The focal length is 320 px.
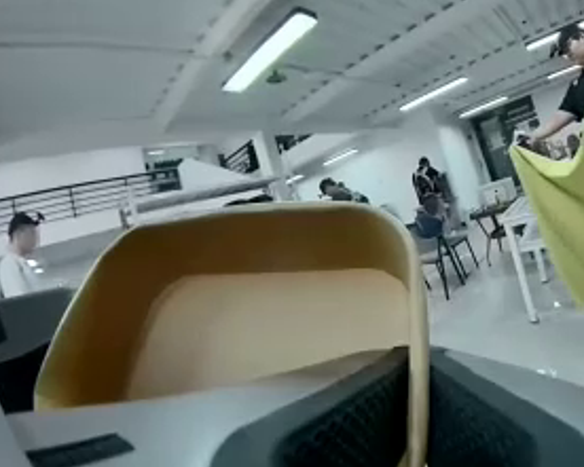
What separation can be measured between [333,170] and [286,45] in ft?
12.58

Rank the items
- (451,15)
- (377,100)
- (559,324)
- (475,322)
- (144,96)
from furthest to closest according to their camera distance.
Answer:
(377,100) → (144,96) → (451,15) → (475,322) → (559,324)

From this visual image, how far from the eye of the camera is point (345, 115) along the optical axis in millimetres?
5019

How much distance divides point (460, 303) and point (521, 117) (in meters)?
3.60

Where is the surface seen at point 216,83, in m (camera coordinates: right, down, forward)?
(-0.904, -1.599, 3.436)

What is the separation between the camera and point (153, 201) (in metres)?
3.40

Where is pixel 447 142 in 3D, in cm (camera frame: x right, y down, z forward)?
(235.6, -141.3, 438.9)

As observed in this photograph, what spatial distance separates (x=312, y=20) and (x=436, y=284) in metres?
3.04

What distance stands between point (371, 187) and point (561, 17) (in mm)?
4210

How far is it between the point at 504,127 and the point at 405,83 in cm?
190.5

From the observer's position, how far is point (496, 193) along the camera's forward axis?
3.00m

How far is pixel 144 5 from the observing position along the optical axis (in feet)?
6.59

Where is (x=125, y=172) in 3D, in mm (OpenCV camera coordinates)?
(-4285, -1415, 8285)

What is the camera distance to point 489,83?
13.144 ft

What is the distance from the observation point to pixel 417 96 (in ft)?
14.36

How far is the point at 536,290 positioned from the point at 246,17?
10.423 ft

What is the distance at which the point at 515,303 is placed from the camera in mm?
2132

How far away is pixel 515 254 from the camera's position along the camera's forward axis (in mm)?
1685

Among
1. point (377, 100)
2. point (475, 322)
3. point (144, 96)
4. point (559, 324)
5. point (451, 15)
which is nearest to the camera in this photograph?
point (559, 324)

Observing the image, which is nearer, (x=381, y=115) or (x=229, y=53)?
(x=229, y=53)

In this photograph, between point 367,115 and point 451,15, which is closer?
point 451,15

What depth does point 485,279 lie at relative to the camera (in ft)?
9.53

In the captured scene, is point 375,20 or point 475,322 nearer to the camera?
point 475,322
